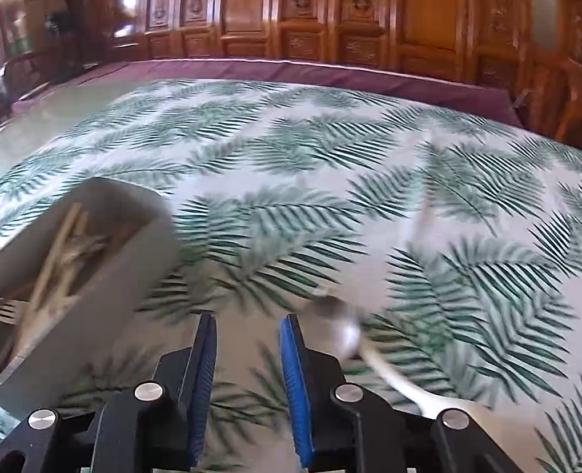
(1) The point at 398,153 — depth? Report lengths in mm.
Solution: 416 millimeters
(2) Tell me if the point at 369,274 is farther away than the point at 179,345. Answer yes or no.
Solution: Yes
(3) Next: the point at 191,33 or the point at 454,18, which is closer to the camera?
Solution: The point at 454,18
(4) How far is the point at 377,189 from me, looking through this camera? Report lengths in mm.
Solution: 359 millimeters
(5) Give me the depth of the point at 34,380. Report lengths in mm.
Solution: 162 millimeters
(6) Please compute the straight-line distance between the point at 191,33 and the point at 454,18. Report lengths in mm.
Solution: 1071 millimeters
